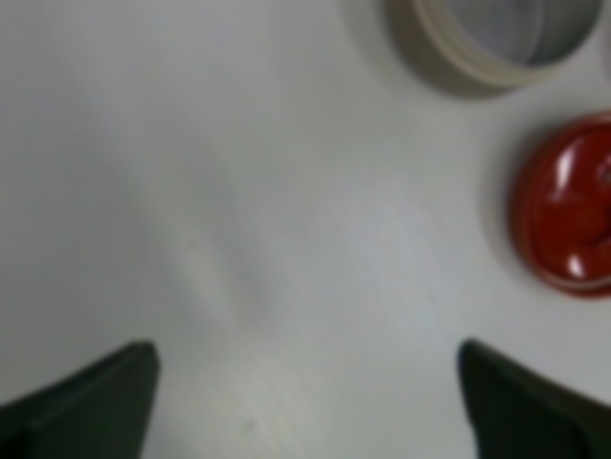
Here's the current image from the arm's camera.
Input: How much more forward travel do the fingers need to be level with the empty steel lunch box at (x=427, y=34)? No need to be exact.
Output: 19 centimeters
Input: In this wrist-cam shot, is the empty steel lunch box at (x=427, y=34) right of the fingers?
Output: Yes
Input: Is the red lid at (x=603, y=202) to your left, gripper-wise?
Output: No
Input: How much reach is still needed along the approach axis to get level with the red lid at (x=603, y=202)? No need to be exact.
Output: 18 centimeters
